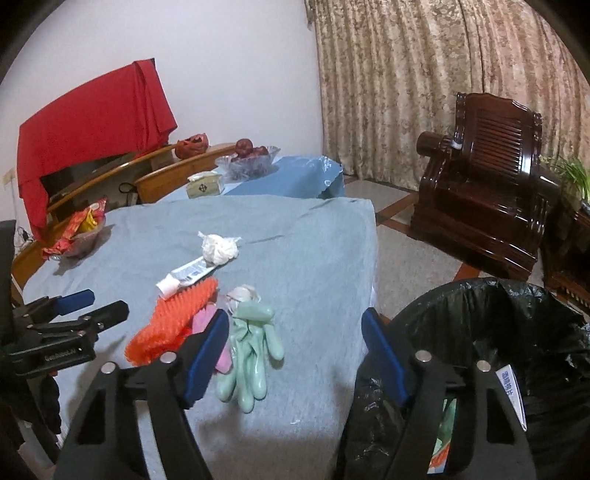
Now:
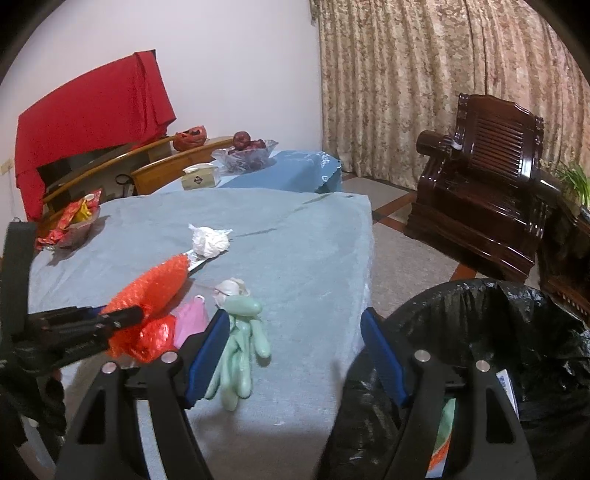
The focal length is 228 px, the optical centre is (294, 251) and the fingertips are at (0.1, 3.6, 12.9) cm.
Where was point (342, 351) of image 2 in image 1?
[353, 352]
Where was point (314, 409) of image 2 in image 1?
[328, 407]
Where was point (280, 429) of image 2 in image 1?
[296, 427]
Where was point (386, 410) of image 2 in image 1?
[395, 405]
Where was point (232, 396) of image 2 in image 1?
[248, 397]
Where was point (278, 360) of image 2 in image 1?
[291, 362]
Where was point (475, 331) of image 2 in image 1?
[478, 329]
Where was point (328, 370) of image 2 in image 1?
[340, 371]
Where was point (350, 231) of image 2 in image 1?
[356, 236]
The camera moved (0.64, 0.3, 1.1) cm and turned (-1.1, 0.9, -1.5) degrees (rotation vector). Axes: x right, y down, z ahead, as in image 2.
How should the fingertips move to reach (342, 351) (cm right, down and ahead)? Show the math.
Match in image 1: (353, 352)
Lens distortion: small
With the camera's turn undone = (353, 352) rotated by (1.1, -0.9, 1.5) degrees = (346, 348)
Disparity in x = 346 - 342 = 4 px, too small to triangulate
Estimated depth ~ 17.7 cm
Right of the camera ~ 4.1 cm
Down from the camera ~ 8.4 cm
Offset = (right, down, depth) - fingertips = (4.1, 8.4, 17.7) - (0.1, 3.6, 12.9) = (4.0, 4.8, 4.8) cm
Between the fingers? no
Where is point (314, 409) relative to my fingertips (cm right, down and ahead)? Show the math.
Match in image 1: (328, 407)
Lens distortion: too large to triangulate
Estimated depth ~ 14.1 cm
Right of the camera ~ 1.5 cm
Down from the camera ~ 11.9 cm
Offset = (right, down, depth) - fingertips = (1.5, 11.9, 14.1) - (0.1, 3.6, 12.9) = (1.4, 8.3, 1.2) cm
Between the fingers? no
